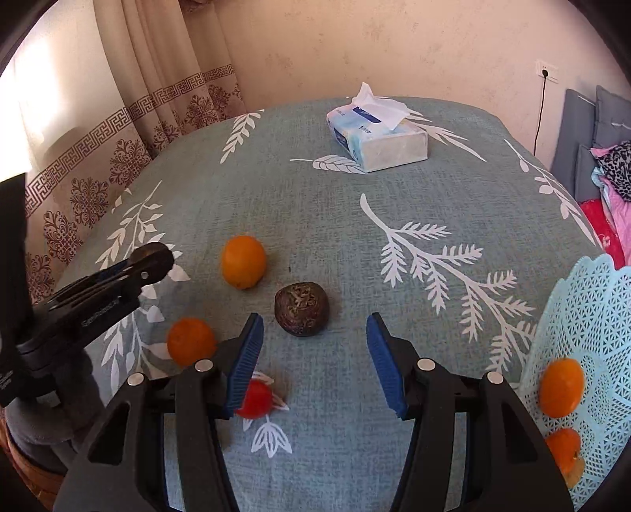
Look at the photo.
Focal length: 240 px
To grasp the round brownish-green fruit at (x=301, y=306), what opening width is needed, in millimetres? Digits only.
37
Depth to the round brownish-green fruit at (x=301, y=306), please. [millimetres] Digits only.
157
